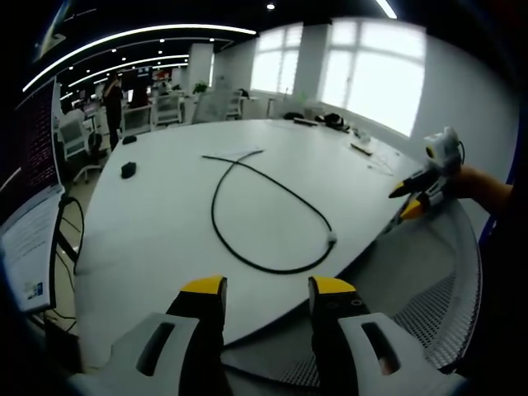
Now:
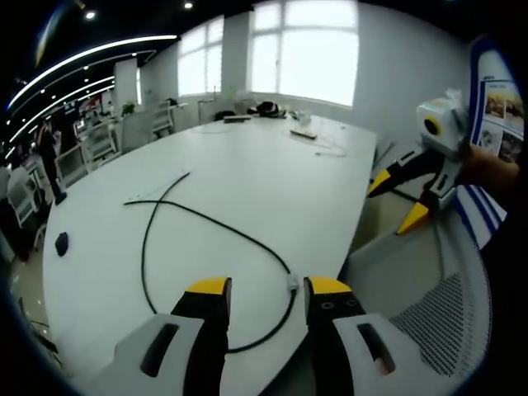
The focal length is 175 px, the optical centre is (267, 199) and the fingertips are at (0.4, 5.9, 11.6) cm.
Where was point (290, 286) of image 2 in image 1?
[330, 239]
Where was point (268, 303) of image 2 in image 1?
[307, 247]
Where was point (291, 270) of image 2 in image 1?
[333, 229]
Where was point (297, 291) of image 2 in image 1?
[335, 243]
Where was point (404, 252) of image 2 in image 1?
[417, 238]
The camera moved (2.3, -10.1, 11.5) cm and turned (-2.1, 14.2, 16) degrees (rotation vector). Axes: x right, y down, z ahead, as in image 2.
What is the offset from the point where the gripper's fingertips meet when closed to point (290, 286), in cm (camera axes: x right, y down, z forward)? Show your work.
In image 1: (330, 239)
Lens distortion: too large to triangulate
Depth by eye ≈ 27.2 cm
Right of the camera ≈ 4.0 cm
Down from the camera ≈ 15.0 cm
From the fingertips = (right, down, depth) − fingertips = (4.0, 15.0, 27.2) − (0.4, 5.9, 11.6) = (3.6, 9.1, 15.6) cm
Is that point where the fingertips would close? no
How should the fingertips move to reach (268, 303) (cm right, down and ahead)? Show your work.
In image 1: (307, 247)
Lens distortion: too large to triangulate
Depth by eye ≈ 25.7 cm
Right of the camera ≈ 0.2 cm
Down from the camera ≈ 17.5 cm
From the fingertips = (right, down, depth) − fingertips = (0.2, 17.5, 25.7) − (0.4, 5.9, 11.6) = (-0.2, 11.6, 14.1) cm
Is that point where the fingertips would close? no
